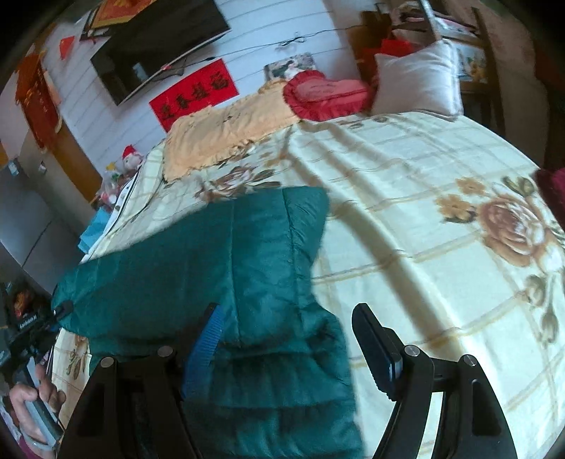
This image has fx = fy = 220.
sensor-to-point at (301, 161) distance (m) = 0.409
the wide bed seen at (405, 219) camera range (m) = 0.244
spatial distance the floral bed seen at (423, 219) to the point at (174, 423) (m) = 0.296
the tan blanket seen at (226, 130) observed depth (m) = 0.787
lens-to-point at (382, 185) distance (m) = 0.295
